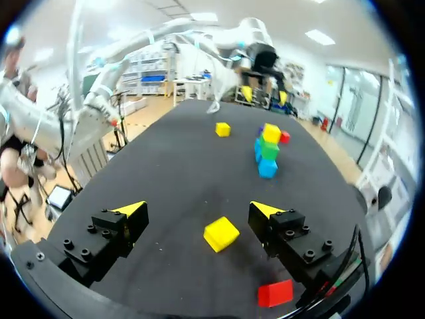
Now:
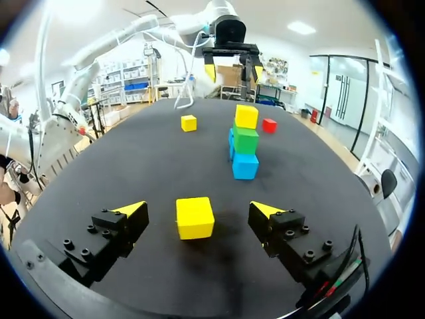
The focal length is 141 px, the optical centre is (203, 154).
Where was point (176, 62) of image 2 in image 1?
[196, 59]
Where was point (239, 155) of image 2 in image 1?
[264, 160]
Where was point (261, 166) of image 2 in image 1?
[279, 169]
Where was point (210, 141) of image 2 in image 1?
[240, 147]
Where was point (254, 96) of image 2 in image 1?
[268, 99]
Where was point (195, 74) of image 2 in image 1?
[212, 72]
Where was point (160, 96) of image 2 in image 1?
[177, 91]
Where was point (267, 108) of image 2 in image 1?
[282, 117]
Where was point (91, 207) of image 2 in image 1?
[158, 191]
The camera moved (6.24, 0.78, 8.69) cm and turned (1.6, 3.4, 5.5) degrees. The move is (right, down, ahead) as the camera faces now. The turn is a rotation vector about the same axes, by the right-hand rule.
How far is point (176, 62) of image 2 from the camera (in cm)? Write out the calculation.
In image 1: (196, 59)
Lens distortion: too large to triangulate
Depth by eye ≈ 363.1 cm
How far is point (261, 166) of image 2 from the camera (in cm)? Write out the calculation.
In image 1: (279, 169)
Lens distortion: too large to triangulate
Depth by eye ≈ 22.2 cm
